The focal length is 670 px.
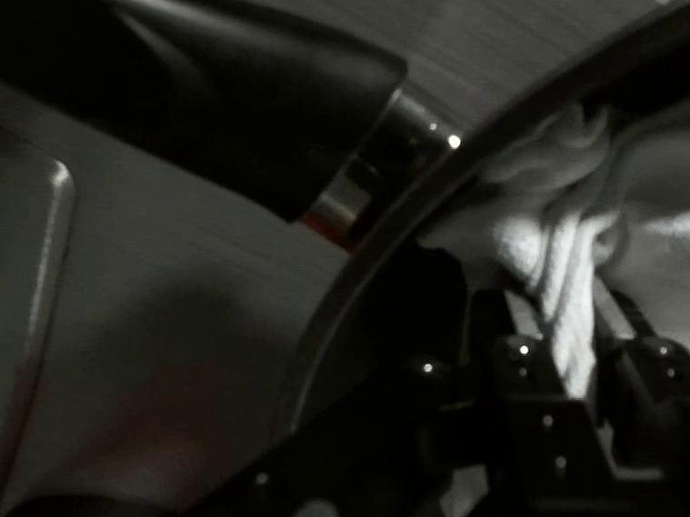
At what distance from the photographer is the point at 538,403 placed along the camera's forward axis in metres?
0.103

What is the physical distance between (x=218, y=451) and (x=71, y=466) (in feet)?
0.212

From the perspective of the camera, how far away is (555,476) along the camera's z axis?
88 mm

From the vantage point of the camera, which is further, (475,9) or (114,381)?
(114,381)

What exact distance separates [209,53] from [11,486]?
0.822 feet

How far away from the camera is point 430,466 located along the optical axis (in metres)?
0.123

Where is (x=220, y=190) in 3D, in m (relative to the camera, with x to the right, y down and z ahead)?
(-0.036, -0.020, 0.198)

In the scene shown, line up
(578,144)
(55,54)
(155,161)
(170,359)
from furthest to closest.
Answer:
(170,359)
(155,161)
(578,144)
(55,54)

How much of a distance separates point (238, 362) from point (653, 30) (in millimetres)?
172

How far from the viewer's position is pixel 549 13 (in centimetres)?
15.3

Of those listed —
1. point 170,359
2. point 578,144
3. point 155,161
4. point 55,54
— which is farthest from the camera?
point 170,359

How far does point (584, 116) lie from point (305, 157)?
0.063 metres

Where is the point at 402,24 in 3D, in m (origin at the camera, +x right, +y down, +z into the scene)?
(0.014, -0.057, 0.162)

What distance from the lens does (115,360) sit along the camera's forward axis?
24.6cm

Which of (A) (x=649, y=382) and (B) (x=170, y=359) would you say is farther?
(B) (x=170, y=359)

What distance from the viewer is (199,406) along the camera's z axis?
25.0 cm

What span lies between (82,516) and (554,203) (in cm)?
23.1

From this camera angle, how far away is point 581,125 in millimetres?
140

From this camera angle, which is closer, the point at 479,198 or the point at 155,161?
the point at 479,198

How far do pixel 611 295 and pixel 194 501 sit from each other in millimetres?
199

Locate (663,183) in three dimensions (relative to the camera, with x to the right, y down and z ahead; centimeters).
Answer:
(7.2, -1.7, 14.4)

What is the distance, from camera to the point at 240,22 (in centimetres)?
11.5

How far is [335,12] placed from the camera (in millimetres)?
164
